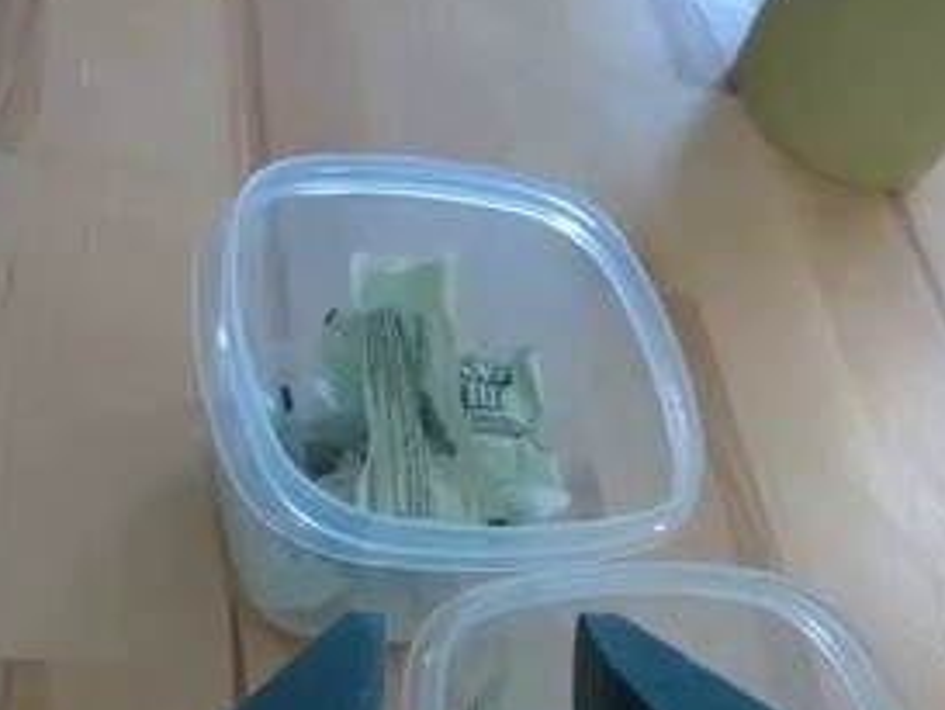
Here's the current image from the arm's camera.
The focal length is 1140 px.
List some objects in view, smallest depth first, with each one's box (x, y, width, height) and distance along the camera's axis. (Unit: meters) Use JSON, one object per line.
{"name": "white candy packet", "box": [339, 253, 163, 270], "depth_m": 0.215}
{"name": "white candy packet", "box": [460, 350, 111, 173], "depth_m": 0.223}
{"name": "clear plastic container", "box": [197, 156, 509, 485], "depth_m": 0.227}

